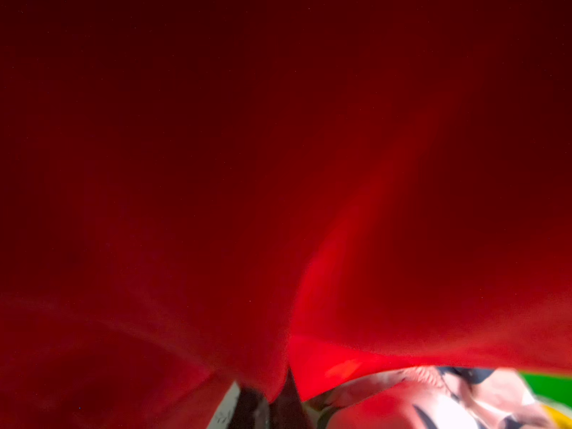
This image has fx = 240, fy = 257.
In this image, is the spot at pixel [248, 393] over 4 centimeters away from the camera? Yes.
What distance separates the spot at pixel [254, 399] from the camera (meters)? ~0.065 meters.
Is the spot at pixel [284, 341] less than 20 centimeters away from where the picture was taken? Yes.
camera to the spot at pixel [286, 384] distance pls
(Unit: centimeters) ~7.0 centimeters.
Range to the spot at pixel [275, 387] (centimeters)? ~6.9 centimeters.
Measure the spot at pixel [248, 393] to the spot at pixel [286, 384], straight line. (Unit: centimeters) ~1.1 centimeters.
